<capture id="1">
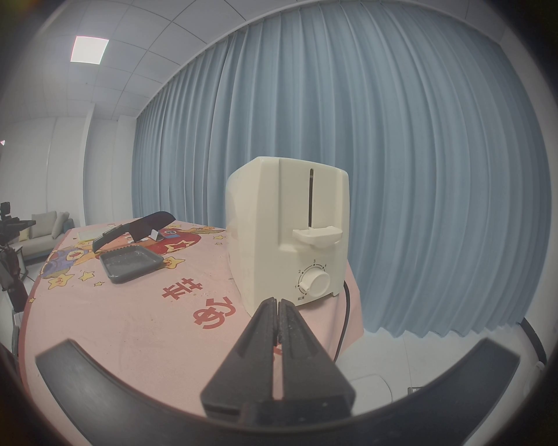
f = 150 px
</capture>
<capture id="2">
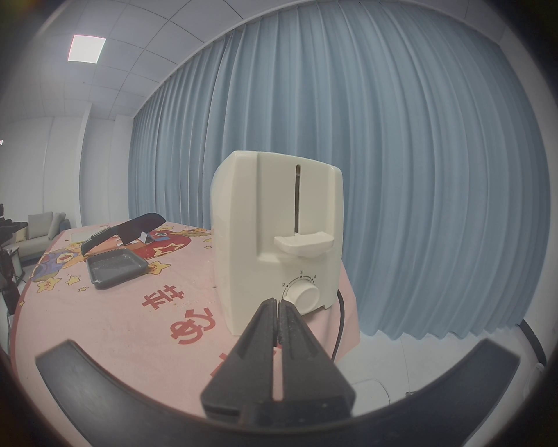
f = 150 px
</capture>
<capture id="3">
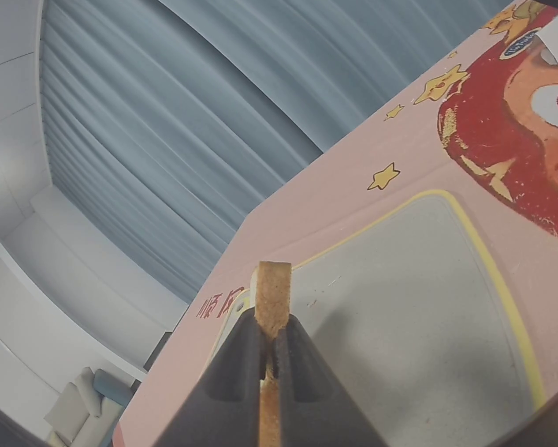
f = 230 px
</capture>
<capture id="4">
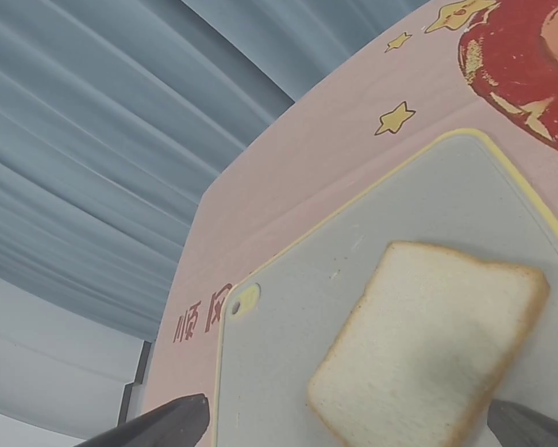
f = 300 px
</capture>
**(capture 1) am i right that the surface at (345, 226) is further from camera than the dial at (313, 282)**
yes

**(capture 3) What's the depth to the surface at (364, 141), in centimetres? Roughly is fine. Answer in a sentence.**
The picture puts the surface at (364, 141) at a depth of 32 cm.

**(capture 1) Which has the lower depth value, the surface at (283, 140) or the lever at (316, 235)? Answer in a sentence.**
Depth-wise, of the surface at (283, 140) and the lever at (316, 235), the nearer is the lever at (316, 235).

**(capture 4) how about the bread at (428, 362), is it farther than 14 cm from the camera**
no

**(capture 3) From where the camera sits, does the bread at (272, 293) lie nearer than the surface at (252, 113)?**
yes

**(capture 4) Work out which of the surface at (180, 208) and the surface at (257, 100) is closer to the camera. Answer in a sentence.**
Between the surface at (180, 208) and the surface at (257, 100), the one closer to the camera is the surface at (257, 100).

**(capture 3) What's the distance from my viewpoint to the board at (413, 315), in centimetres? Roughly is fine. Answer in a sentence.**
The distance from the camera to the board at (413, 315) is 10 cm.

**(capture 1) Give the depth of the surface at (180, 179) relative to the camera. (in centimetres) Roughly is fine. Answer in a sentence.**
The camera sees the surface at (180, 179) at a depth of 151 cm.

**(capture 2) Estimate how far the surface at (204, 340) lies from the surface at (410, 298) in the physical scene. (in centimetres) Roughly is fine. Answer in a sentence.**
The distance separating the surface at (410, 298) and the surface at (204, 340) is roughly 107 cm.

